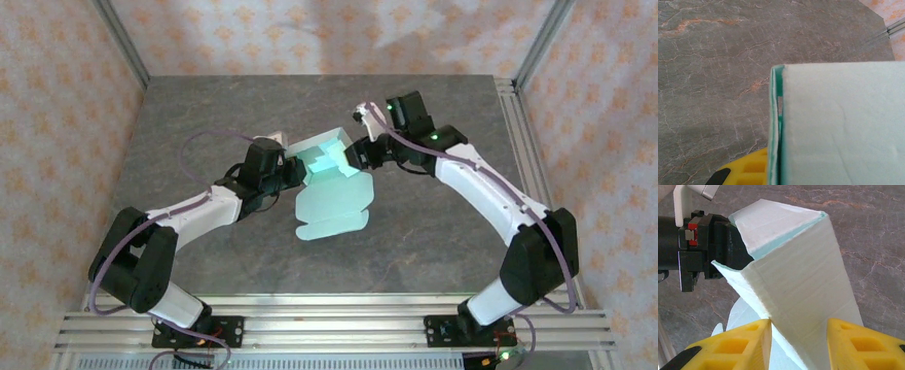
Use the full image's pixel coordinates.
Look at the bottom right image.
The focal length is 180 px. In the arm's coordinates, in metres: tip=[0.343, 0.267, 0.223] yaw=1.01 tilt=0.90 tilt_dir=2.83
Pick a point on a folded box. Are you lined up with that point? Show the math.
Folded box: at (796, 284)
Where the gripper would land, going straight down: (799, 326)
Offset right in the image ~ 0.004 m
Offset up in the image ~ 0.018 m
Image right, in the arm's axes = (cos(yaw), sin(yaw)) = (cos(1.01), sin(1.01)) = (0.532, 0.847)
Image up, in the arm's axes = (-sin(yaw), cos(yaw)) = (-0.847, 0.532)
Move = offset right * image right + offset up * image up = 0.004 * (0.532, 0.847) + 0.018 * (-0.847, 0.532) = (-0.013, 0.013) m
Target = tip + move = (0.343, 0.267) + (-0.013, 0.013) = (0.330, 0.280) m
Length of the move = sqrt((-0.013)**2 + 0.013**2) = 0.018 m
Lined up (within 0.02 m)? 0.018 < 0.02, so yes
